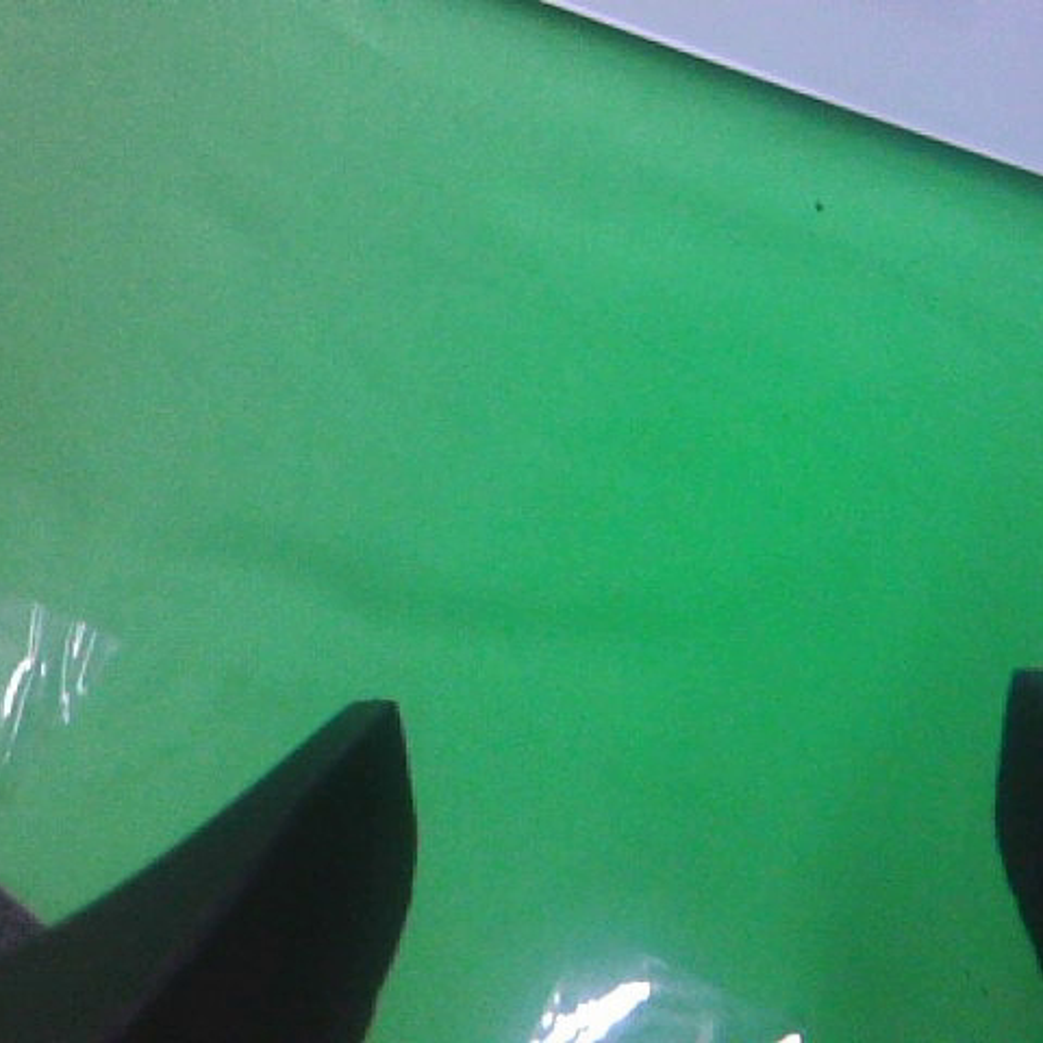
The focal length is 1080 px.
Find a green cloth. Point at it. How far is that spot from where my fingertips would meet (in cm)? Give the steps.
Where the fingertips would meet: at (682, 764), depth ≈ 12.0 cm
Green cloth: at (500, 368), depth ≈ 31.0 cm
Forward = object depth − fingertip depth = 31.0 − 12.0 = 19.0 cm
Right of the fingertips ≈ -5.1 cm
Down from the fingertips ≈ -6.4 cm
Total distance = √(forward² + right² + down²) = √(19.0² + (-5.1)² + (-6.4)²) = 20.7 cm
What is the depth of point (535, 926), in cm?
26.4
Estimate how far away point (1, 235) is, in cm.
34.4
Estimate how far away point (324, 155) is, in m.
0.339
